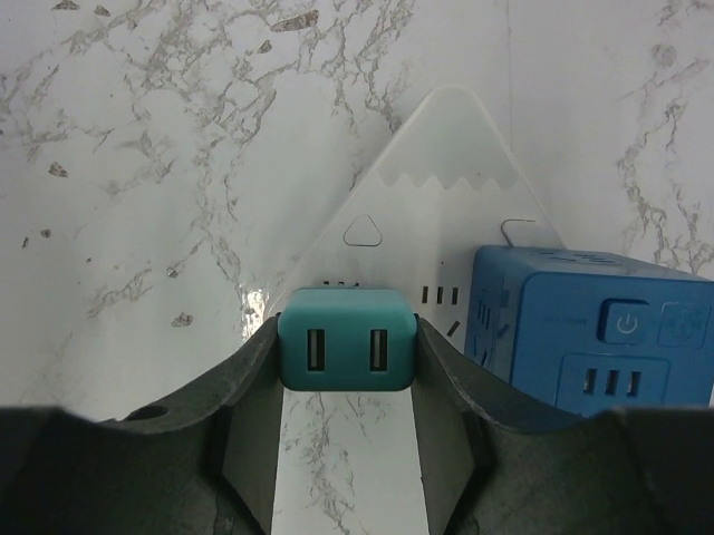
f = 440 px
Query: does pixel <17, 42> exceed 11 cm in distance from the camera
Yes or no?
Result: yes
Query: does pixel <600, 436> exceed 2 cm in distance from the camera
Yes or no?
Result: yes
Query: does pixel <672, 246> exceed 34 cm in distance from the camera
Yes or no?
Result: no
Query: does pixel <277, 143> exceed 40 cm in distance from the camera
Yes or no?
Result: no
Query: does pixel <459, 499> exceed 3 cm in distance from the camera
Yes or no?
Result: yes
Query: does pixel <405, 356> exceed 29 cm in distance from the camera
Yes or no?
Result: no
